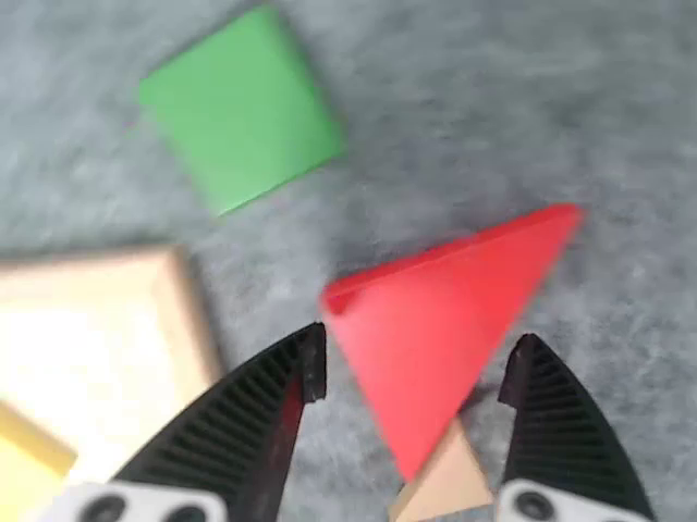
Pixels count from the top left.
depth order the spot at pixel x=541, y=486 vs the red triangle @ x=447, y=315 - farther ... the red triangle @ x=447, y=315
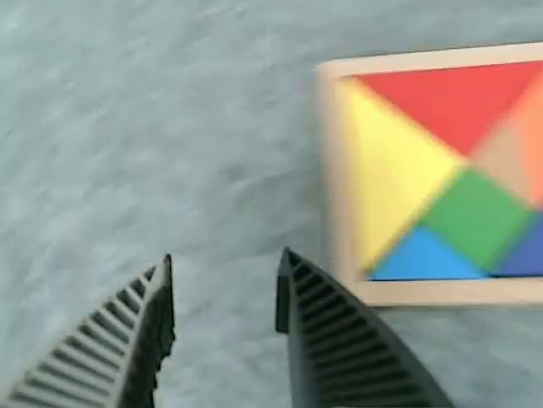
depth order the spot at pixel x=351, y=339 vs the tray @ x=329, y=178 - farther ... the tray @ x=329, y=178
